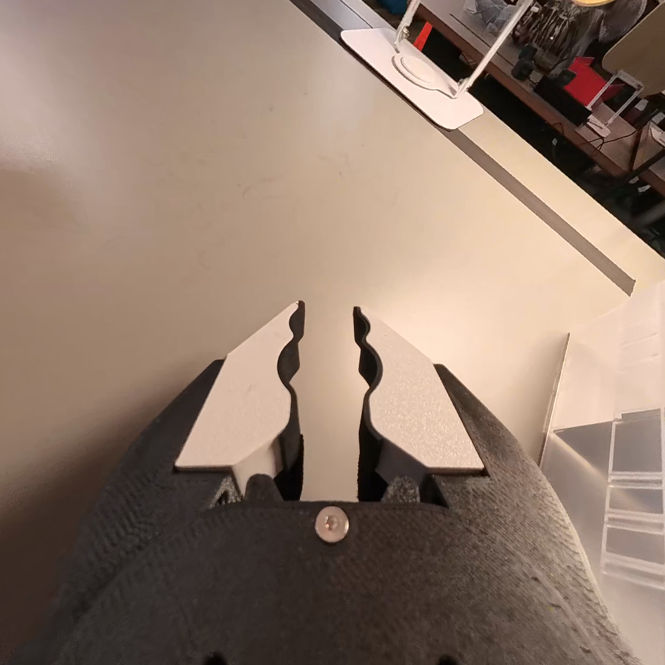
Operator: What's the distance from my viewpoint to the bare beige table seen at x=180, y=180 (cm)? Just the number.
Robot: 22.0
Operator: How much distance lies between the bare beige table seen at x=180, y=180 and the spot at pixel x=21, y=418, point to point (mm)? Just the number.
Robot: 185
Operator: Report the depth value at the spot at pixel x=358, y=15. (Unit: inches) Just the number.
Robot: 18.9
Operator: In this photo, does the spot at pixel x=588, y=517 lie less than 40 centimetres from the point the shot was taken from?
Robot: yes
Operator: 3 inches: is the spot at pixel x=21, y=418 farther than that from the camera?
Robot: yes
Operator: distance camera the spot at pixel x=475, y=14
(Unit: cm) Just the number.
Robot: 144.6
